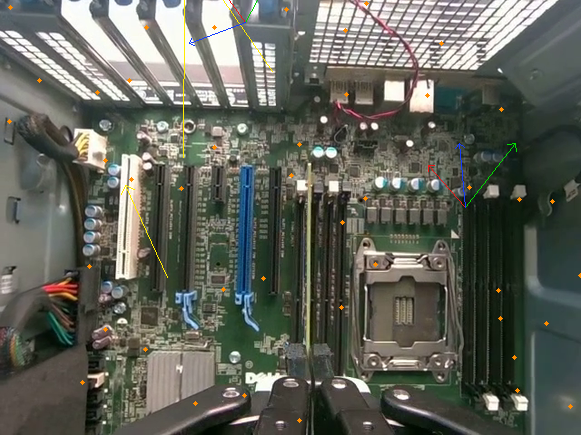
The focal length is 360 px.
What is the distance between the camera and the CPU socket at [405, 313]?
26 centimetres.

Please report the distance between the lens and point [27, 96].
21 centimetres.

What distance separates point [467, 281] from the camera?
26 centimetres.

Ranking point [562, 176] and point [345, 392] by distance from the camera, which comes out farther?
Point [562, 176].

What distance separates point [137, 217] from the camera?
26 centimetres.

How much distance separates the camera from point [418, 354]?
26 centimetres.

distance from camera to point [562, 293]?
24 centimetres.

